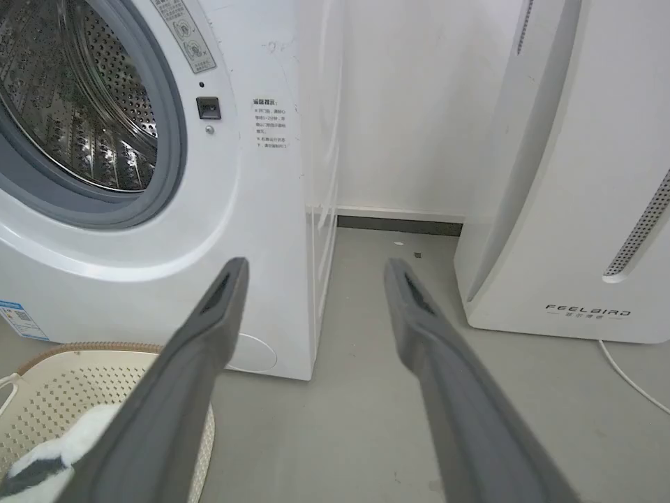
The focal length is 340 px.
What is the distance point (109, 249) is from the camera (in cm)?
48.2

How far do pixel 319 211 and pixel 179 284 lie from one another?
0.753ft

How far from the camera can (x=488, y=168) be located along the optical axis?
2.132 feet

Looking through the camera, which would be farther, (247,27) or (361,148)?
(361,148)

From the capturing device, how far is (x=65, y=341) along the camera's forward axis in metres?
0.628

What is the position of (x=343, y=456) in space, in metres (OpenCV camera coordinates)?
(0.013, 0.321, 0.537)

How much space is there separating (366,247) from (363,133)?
301 mm

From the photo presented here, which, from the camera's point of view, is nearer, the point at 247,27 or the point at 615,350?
the point at 247,27

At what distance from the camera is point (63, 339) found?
627mm

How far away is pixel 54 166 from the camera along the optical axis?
0.498 metres

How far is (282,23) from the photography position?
272mm

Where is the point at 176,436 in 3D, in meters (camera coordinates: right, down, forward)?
(-0.029, 0.033, 0.059)

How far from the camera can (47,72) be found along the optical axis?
0.495 m

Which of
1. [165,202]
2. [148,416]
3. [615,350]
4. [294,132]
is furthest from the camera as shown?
[615,350]

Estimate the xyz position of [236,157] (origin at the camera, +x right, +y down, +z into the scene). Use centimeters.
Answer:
(-10.5, -10.0, 35.7)

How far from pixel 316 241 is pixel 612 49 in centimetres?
41.7

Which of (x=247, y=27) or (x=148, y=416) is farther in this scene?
(x=247, y=27)

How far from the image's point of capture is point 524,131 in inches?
19.85

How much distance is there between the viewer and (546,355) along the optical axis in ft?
2.295

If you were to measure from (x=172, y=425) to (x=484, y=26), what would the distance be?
85.2 centimetres

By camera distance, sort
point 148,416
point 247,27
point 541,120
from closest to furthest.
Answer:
point 148,416
point 247,27
point 541,120

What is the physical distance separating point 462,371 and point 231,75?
314 millimetres
